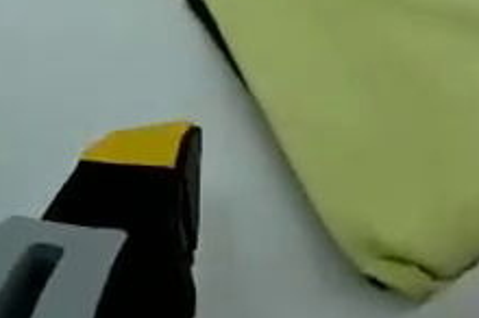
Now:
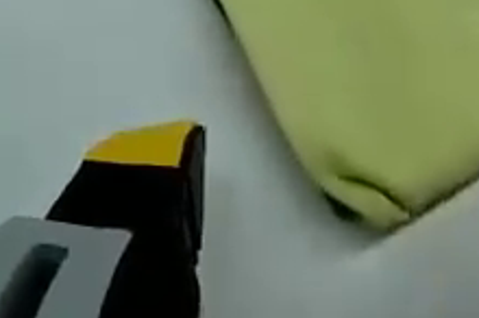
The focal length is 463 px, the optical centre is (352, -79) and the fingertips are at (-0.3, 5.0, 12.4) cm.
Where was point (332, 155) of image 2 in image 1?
[369, 239]
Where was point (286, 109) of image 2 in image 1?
[316, 188]
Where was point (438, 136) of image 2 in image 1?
[460, 194]
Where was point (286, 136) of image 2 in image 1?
[320, 217]
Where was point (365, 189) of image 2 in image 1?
[401, 266]
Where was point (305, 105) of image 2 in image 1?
[334, 182]
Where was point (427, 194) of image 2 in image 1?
[458, 263]
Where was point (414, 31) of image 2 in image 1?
[435, 90]
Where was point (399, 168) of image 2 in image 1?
[428, 238]
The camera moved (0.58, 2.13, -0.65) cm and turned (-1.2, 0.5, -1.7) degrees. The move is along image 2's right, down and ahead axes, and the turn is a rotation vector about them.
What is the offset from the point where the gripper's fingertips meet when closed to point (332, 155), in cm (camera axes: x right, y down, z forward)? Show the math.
In image 1: (369, 239)
Lens distortion: too large to triangulate
Depth ≈ 13.4 cm
Right of the camera ≈ -0.7 cm
Down from the camera ≈ 7.5 cm
From the fingertips = (right, down, depth) - fingertips = (-0.7, 7.5, 13.4) - (-0.3, 5.0, 12.4) = (-0.4, 2.5, 1.0) cm
Between the fingers? no
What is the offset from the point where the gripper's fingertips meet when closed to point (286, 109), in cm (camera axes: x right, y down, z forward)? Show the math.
In image 1: (316, 188)
Lens distortion: too large to triangulate
Depth ≈ 14.7 cm
Right of the camera ≈ -2.2 cm
Down from the camera ≈ 6.4 cm
From the fingertips = (right, down, depth) - fingertips = (-2.2, 6.4, 14.7) - (-0.3, 5.0, 12.4) = (-1.9, 1.4, 2.3) cm
Between the fingers? no
